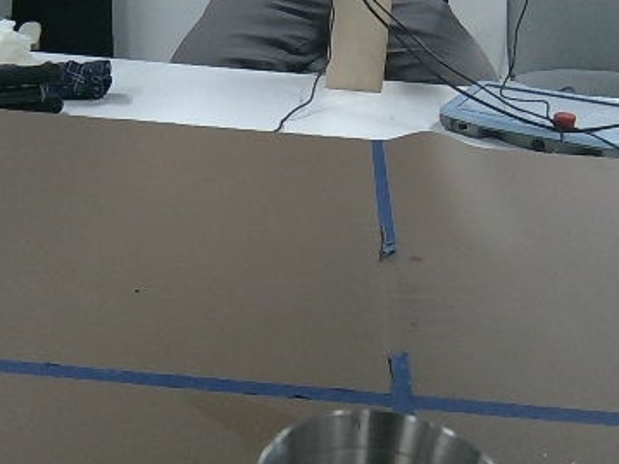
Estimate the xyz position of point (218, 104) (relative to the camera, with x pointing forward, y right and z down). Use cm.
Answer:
(119.1, -13.6, -18.9)

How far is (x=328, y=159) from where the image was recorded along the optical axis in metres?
0.677

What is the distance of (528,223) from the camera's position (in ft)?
1.899

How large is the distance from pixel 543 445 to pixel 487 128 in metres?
0.801

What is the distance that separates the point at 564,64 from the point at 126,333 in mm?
1969

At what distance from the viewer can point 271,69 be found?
1.520 meters

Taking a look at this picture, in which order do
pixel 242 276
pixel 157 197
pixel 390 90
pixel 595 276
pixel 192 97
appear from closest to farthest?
pixel 242 276
pixel 595 276
pixel 157 197
pixel 192 97
pixel 390 90

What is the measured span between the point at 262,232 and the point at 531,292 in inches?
6.96

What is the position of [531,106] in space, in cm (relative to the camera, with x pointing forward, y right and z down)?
(117.5, 32.4, -18.3)

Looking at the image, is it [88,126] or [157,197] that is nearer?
[157,197]

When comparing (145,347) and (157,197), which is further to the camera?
(157,197)

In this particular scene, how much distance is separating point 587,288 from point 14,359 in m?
0.330

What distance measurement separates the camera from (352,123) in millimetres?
1153

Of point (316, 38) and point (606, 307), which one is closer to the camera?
point (606, 307)

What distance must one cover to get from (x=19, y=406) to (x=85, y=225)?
0.642ft

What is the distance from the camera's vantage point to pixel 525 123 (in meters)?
1.086

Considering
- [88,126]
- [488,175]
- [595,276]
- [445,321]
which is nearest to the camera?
[445,321]

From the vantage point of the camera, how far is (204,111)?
115.8 cm

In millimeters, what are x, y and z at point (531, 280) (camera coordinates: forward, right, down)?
(495, 137, 30)

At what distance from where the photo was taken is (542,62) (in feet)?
6.971

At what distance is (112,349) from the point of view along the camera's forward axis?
0.393m

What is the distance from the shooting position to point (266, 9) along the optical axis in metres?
1.546

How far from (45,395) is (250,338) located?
4.16 inches
